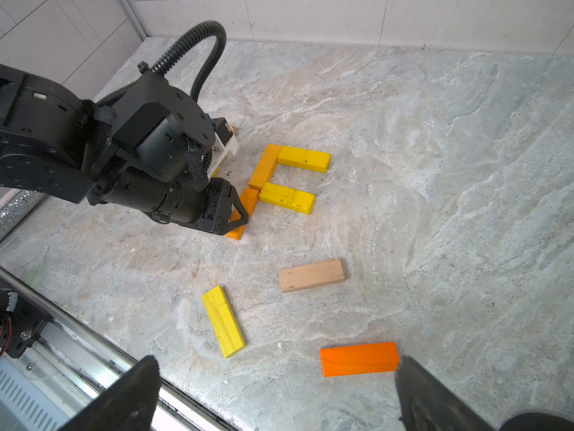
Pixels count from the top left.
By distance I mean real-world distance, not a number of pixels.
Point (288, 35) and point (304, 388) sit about 69.6 cm from each other.
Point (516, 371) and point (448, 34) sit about 56.2 cm from each other.
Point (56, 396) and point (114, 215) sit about 28.1 cm from each other.
